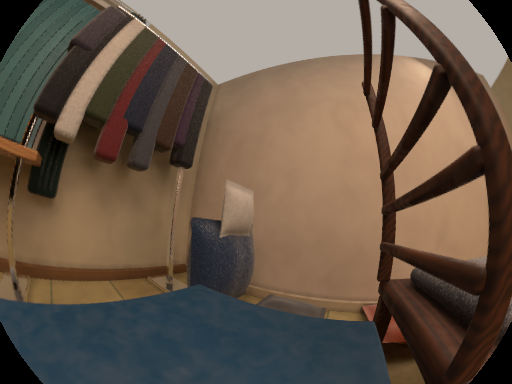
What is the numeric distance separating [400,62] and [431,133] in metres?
1.02

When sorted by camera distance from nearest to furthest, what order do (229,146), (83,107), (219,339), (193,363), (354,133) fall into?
(193,363), (219,339), (83,107), (354,133), (229,146)

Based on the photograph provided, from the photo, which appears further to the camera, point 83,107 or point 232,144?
point 232,144

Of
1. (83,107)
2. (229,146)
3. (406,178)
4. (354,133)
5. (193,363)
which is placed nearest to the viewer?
(193,363)

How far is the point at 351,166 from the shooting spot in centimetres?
126.3

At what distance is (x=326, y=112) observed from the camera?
4.752 ft

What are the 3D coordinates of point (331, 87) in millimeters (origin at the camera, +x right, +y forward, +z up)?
(795, 1468, 1100)

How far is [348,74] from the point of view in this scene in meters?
1.40

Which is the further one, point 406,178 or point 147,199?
point 147,199

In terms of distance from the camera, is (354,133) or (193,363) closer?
(193,363)

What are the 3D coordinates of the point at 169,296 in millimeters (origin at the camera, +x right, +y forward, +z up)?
(-244, 383, -295)

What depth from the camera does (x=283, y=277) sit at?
4.345 feet

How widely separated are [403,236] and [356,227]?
0.42m

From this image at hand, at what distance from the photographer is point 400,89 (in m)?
1.11

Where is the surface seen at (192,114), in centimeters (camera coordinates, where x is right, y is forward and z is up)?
(-60.7, 146.2, 74.1)

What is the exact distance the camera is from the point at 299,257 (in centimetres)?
130.7

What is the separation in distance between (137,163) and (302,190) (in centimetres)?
130.7

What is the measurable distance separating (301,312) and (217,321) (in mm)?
810

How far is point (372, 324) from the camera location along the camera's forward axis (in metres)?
0.26

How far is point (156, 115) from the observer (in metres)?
1.11

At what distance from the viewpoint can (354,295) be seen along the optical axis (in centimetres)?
103.0

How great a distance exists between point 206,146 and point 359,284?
2178 mm

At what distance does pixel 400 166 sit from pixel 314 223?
0.89 m
